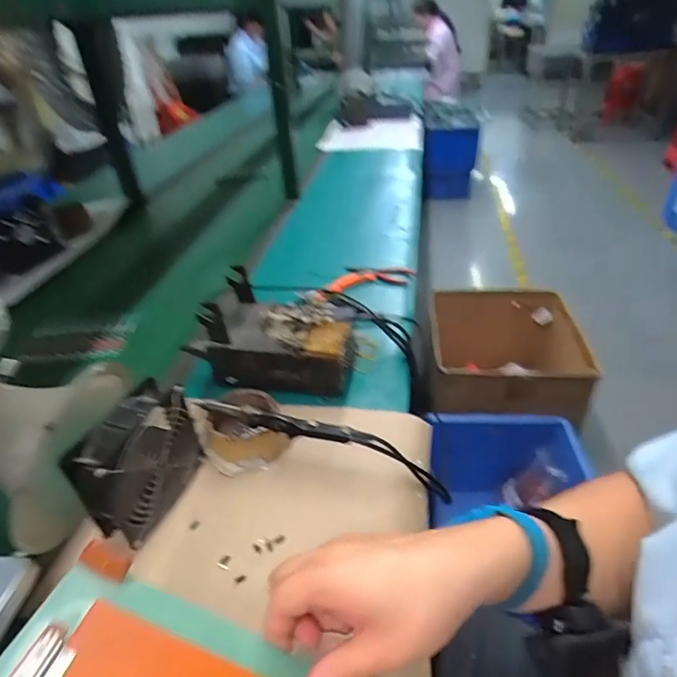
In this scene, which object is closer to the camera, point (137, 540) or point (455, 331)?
point (137, 540)

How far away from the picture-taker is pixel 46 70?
3.406 ft

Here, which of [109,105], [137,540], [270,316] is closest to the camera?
[137,540]

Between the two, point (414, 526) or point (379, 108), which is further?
point (379, 108)

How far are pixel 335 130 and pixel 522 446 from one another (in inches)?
56.67

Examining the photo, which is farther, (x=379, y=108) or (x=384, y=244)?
(x=379, y=108)

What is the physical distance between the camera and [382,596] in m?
0.284

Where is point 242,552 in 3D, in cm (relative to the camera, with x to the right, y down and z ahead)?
(-9.0, 20.0, 43.7)

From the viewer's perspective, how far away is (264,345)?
1.922ft

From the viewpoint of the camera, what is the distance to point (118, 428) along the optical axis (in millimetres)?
414

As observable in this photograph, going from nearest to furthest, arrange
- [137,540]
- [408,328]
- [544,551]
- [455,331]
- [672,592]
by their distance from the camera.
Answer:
[672,592] → [544,551] → [137,540] → [408,328] → [455,331]

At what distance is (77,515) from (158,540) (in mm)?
84

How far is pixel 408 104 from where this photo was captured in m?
1.985

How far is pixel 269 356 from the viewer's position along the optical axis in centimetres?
58.5

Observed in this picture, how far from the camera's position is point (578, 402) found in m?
1.194

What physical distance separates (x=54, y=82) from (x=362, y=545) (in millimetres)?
1221

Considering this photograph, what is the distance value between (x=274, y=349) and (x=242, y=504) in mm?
187

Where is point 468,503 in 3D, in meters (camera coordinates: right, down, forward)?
(0.338, 0.430, 1.217)

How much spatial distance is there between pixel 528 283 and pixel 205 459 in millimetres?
2434

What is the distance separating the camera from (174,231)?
1.376 meters

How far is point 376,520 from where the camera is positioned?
1.534 ft

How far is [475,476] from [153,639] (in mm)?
1076

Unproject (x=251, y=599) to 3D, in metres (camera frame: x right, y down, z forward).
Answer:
(-0.074, 0.223, 0.400)
